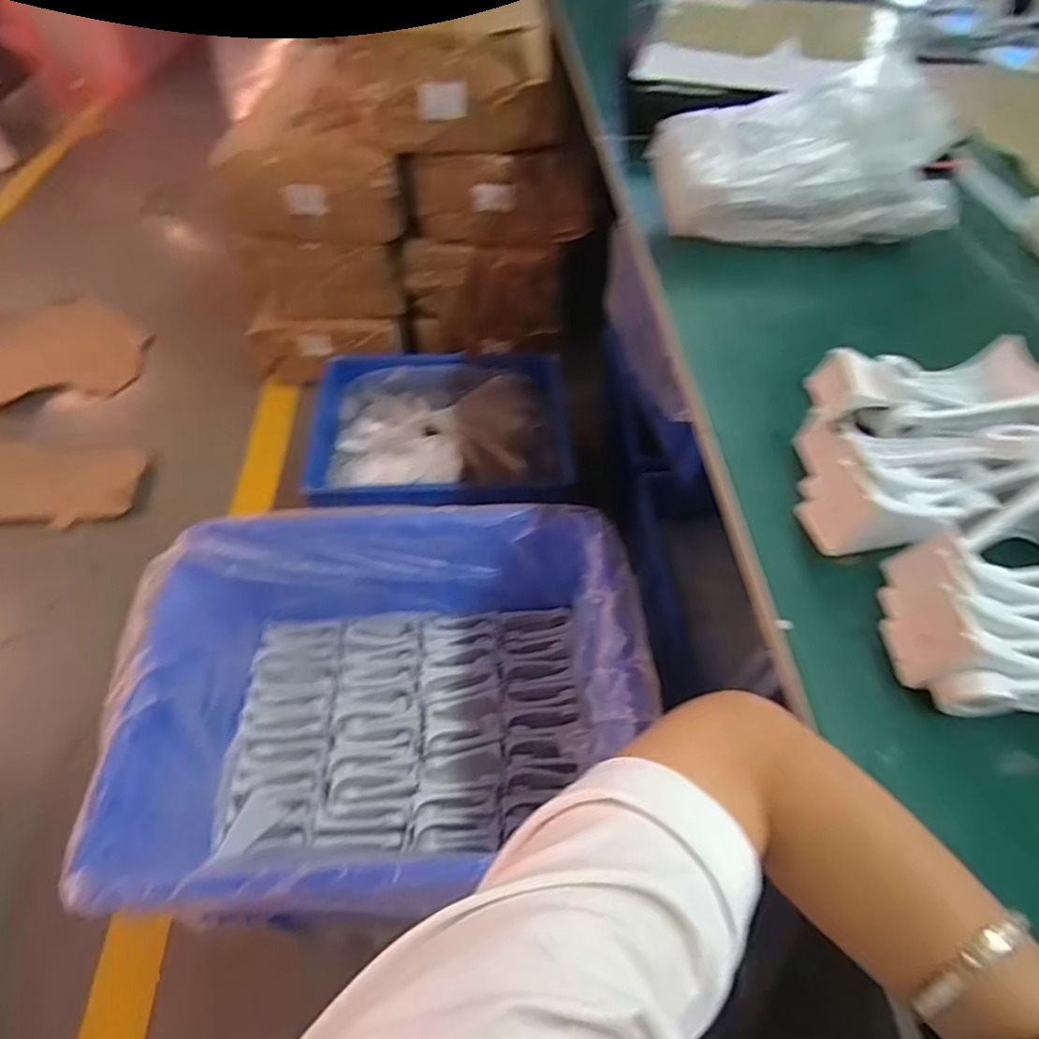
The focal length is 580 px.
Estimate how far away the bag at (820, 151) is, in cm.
60.1
